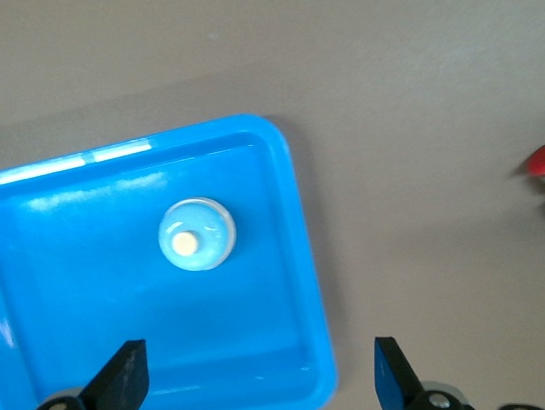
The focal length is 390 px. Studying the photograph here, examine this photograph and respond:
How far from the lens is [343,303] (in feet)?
1.142

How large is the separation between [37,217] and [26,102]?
10.5 centimetres

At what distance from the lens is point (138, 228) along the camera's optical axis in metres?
0.356

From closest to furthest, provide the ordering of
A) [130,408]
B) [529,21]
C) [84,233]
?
[130,408] < [529,21] < [84,233]

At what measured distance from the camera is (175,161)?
1.122ft

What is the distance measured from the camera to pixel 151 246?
0.357 meters

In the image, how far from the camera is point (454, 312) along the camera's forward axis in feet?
1.109

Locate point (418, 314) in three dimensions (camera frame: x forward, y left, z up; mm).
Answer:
(342, -132, -98)

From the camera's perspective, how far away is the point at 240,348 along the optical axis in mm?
364

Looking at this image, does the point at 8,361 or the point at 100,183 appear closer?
the point at 100,183

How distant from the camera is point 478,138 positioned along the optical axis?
0.313 m

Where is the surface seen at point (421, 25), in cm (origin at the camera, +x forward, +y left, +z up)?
(30.6, -12.1, 14.5)

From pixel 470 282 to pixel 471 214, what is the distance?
0.199 feet

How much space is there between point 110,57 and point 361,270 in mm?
288

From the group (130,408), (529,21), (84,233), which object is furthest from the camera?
(84,233)

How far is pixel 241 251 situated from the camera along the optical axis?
349 millimetres

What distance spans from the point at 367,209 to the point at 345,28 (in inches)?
5.95

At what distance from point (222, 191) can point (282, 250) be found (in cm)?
7.5

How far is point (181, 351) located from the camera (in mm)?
371

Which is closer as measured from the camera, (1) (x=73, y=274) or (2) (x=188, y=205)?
(2) (x=188, y=205)

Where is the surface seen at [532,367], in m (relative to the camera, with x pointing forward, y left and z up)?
(0.338, -0.235, -0.147)

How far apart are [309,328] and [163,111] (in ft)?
0.737
